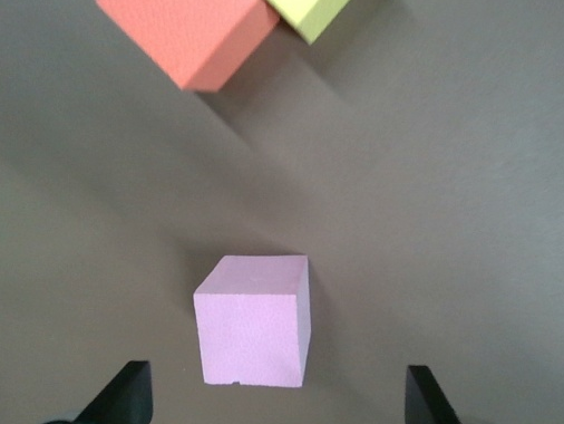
Query: What's the depth of the point at [421, 272] in this frame in inches?
Result: 11.1
Query: Judging by depth only, is the point at [15, 115] nearer to the viewer than the point at [206, 25]?
Result: No
Query: Does the point at [401, 106] lie beyond 4 in of the camera?
Result: Yes
